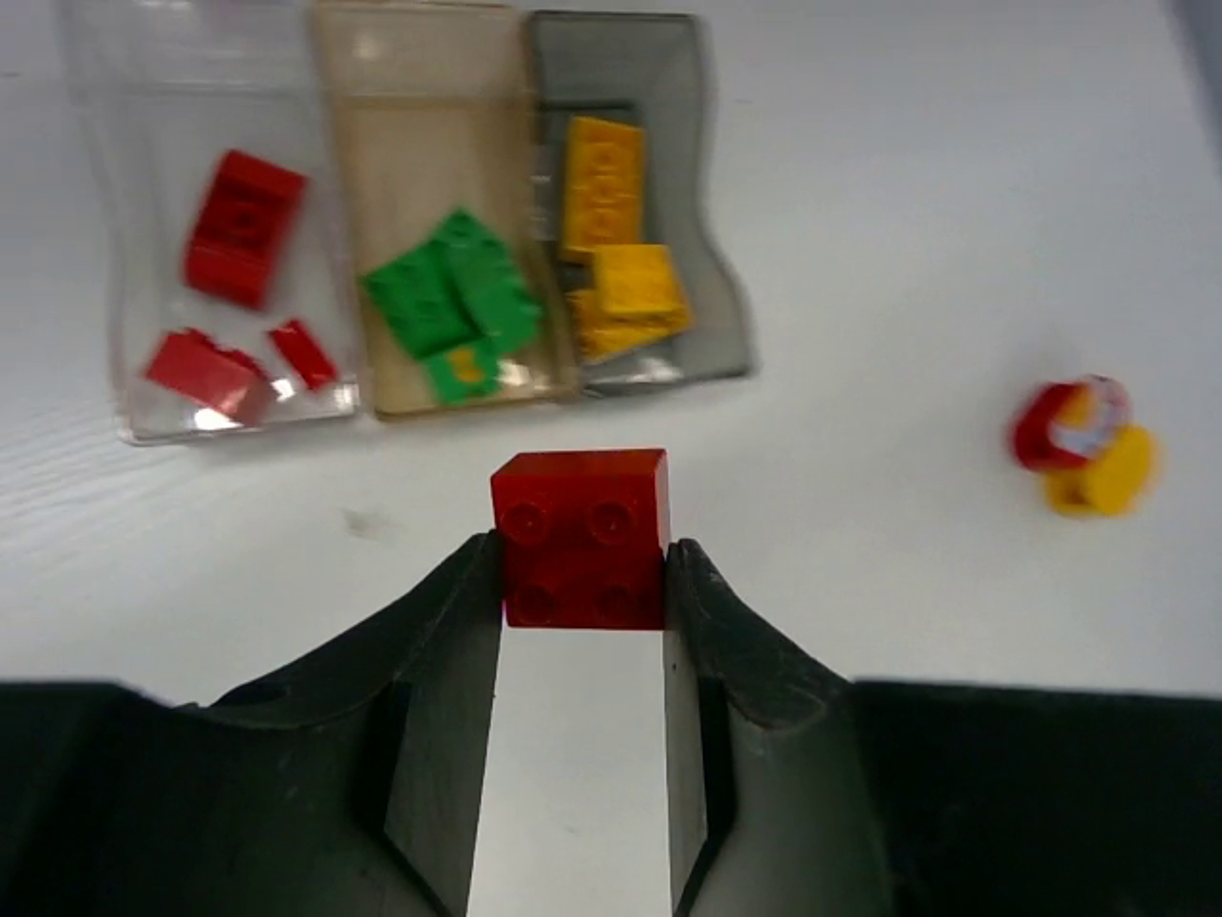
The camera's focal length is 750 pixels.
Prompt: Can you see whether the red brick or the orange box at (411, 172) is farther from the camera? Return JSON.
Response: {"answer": "orange box"}

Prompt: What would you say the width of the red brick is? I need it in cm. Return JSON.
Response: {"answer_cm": 2.9}

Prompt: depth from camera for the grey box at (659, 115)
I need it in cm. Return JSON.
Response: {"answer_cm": 36.3}

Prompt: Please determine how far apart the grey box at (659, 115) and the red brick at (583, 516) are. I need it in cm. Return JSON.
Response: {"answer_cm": 29.3}

